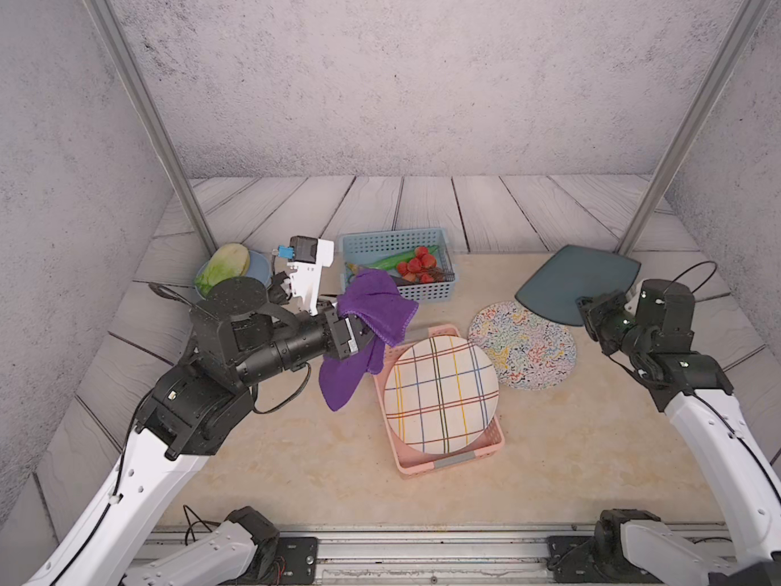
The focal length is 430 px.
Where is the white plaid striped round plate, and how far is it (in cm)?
(441, 395), 90.5 cm
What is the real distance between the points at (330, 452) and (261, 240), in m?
0.645
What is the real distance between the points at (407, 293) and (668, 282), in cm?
59.6
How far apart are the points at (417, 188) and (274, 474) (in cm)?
73.4
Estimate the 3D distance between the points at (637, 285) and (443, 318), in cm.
58.3
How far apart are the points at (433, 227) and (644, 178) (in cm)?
54.9
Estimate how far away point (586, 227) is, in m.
1.212
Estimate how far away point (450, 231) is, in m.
1.207
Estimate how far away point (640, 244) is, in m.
1.191
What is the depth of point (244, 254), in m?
1.174
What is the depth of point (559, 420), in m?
0.920
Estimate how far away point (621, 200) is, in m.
1.145
